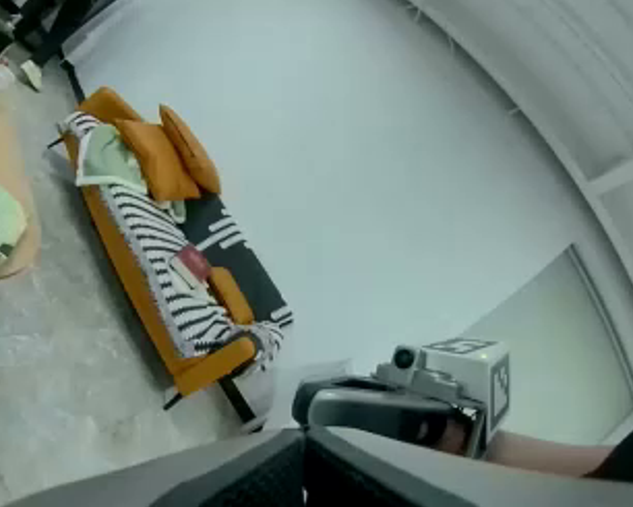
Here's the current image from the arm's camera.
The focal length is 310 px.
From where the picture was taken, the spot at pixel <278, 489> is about 0.08 m away.
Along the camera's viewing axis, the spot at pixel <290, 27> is 2.18 m out.
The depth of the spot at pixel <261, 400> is 1.74 m.
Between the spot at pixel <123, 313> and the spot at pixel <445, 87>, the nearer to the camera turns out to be the spot at pixel <123, 313>.
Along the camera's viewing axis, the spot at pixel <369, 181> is 1.93 m out.
